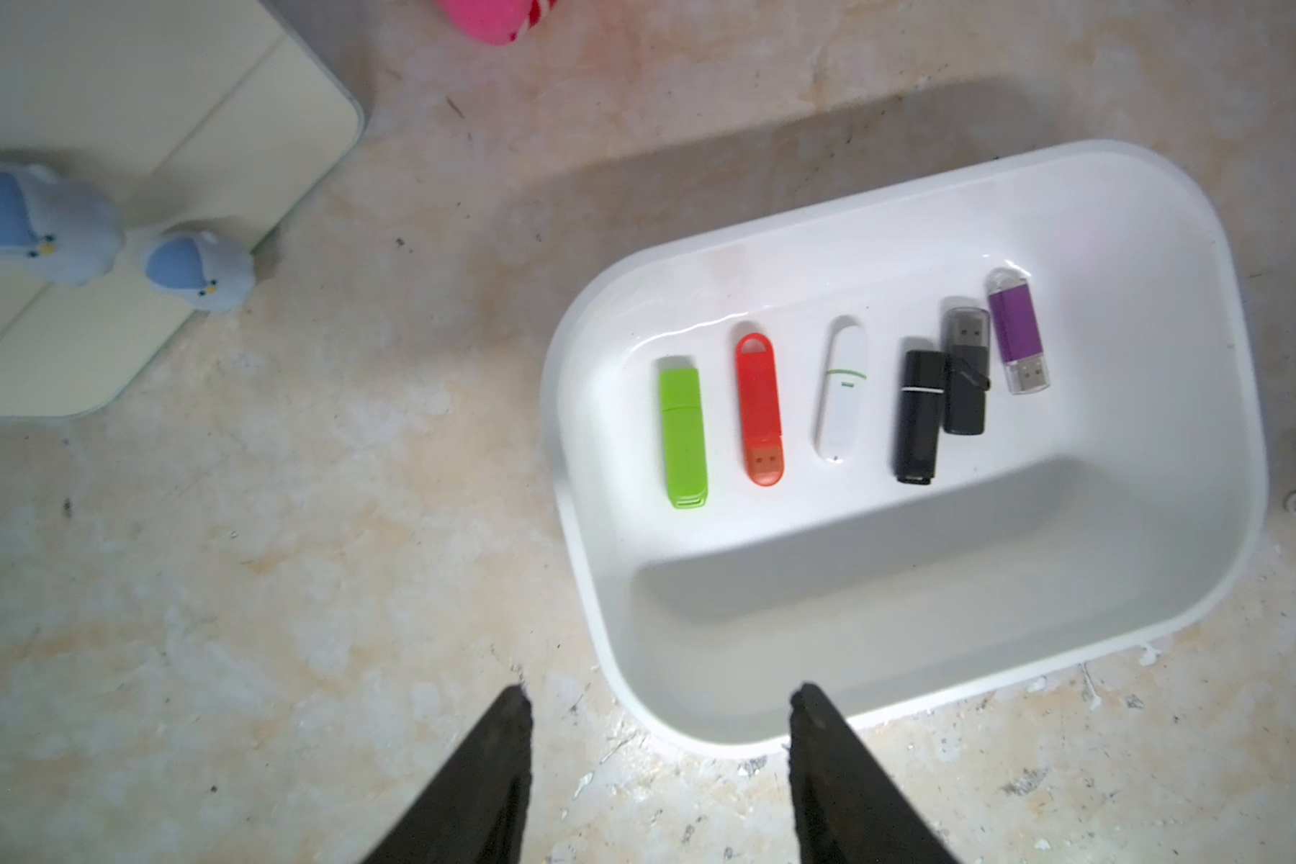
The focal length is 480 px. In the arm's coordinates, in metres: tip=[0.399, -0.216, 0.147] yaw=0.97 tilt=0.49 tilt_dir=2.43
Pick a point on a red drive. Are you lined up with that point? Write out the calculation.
Red drive: at (760, 421)
Spot straight below the gripper: (662, 555)
Offset right in the image ≈ 0.044 m
Offset up in the image ≈ 0.057 m
Image right, in the arm's axes = (cos(yaw), sin(yaw)) = (cos(0.97), sin(0.97)) = (0.565, 0.825)
Image up, in the arm's axes = (-sin(yaw), cos(yaw)) = (-0.825, 0.565)
Move = offset right · image right + offset up · image up = 0.044 · (0.565, 0.825) + 0.057 · (-0.825, 0.565) = (-0.022, 0.069) m
Goal = tip + move = (0.399, -0.216) + (-0.022, 0.069) = (0.377, -0.147) m
Length of the move = √((-0.022)² + 0.069²) = 0.072 m
Lined up (within 0.02 m)? 0.072 ≥ 0.02, so no
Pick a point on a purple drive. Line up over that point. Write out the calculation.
Purple drive: at (1010, 295)
Spot straight below the gripper: (662, 555)
Offset right in the image ≈ 0.160 m
Offset up in the image ≈ 0.111 m
Image right, in the arm's axes = (cos(yaw), sin(yaw)) = (cos(0.97), sin(0.97)) = (0.565, 0.825)
Image up, in the arm's axes = (-sin(yaw), cos(yaw)) = (-0.825, 0.565)
Move = offset right · image right + offset up · image up = 0.160 · (0.565, 0.825) + 0.111 · (-0.825, 0.565) = (-0.001, 0.195) m
Goal = tip + move = (0.399, -0.216) + (-0.001, 0.195) = (0.398, -0.021) m
Length of the move = √((-0.001)² + 0.195²) = 0.195 m
Lined up before moving (within 0.02 m)? 0.195 ≥ 0.02, so no
